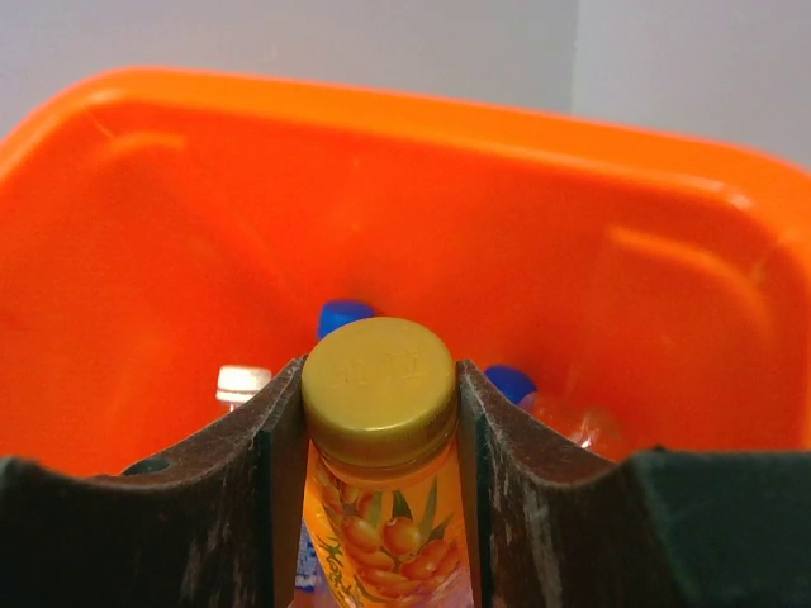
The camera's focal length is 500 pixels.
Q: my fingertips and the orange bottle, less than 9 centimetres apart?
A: yep
